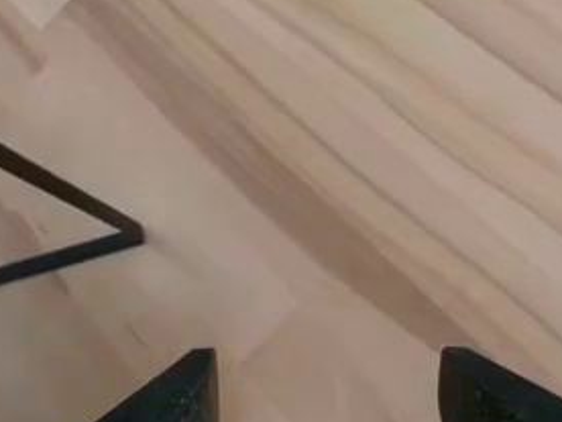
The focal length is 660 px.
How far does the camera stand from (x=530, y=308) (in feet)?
1.016

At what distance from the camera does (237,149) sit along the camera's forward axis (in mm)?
383

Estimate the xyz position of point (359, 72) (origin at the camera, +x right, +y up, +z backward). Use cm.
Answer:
(4.4, 7.7, -37.8)

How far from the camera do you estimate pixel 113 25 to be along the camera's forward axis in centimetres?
44.1

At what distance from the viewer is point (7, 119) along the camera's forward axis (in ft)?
1.442

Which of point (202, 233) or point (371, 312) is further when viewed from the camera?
point (202, 233)

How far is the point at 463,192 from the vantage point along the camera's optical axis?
33.8 centimetres

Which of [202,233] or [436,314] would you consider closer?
[436,314]

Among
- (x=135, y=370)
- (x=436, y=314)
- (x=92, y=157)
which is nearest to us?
(x=436, y=314)

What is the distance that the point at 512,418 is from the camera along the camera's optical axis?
79 mm

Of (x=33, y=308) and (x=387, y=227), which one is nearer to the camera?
(x=387, y=227)

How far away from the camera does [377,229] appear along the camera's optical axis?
0.344 m

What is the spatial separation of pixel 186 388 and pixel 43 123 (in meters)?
0.381

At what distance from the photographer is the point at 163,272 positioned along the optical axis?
0.369 metres

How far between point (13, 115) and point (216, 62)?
5.70 inches

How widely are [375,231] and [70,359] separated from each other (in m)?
0.186

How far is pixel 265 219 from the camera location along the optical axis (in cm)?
36.3

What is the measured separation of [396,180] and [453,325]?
0.082 meters

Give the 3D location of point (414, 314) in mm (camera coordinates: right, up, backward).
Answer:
(66, -52, -323)

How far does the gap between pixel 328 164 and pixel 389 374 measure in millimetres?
118

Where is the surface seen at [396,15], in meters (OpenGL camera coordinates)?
(0.065, 0.110, -0.384)

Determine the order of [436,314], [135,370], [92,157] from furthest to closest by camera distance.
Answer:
[92,157] > [135,370] > [436,314]

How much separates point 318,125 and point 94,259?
15.1 centimetres
